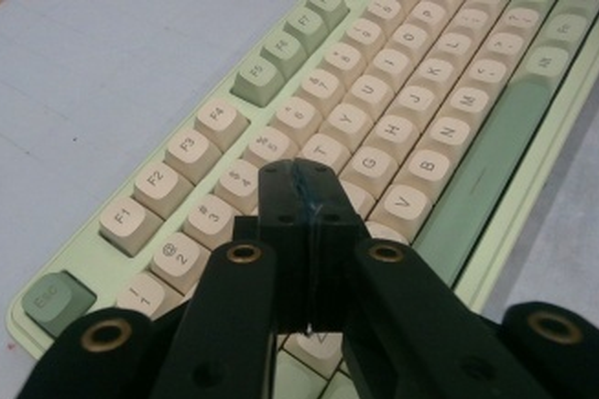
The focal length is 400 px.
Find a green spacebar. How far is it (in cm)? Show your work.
Pixel: (458, 218)
Edges: (461, 165), (503, 188)
Size in pixels = √((503 − 461)² + (188 − 165)²) = 48 px
Physical size ≈ 1.7 cm
Depth = focal length × physical size / size in pixels = 400 × 1.7 / 48 = 14.2 cm
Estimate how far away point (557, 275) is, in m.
0.152
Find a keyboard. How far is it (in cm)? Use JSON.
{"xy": [424, 94], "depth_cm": 16.6}
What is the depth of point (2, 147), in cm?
23.2
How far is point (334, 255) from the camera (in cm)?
8.8
